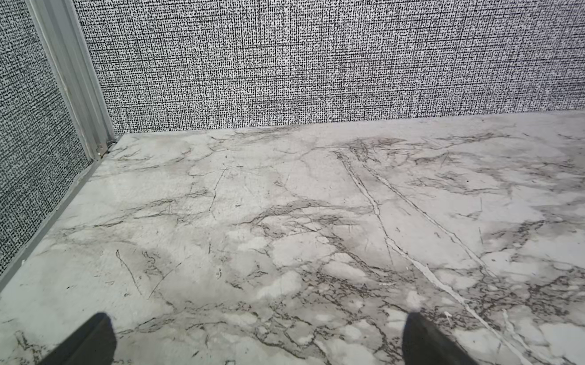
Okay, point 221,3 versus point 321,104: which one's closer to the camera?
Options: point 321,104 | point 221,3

point 221,3

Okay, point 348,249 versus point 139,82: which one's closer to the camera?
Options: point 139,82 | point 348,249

point 348,249

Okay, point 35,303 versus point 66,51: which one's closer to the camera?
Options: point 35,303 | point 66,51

point 35,303

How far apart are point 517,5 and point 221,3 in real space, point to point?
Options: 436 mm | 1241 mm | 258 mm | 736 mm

436 mm

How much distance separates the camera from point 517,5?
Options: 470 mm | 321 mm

470 mm

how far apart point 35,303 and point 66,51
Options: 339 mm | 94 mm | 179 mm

339 mm

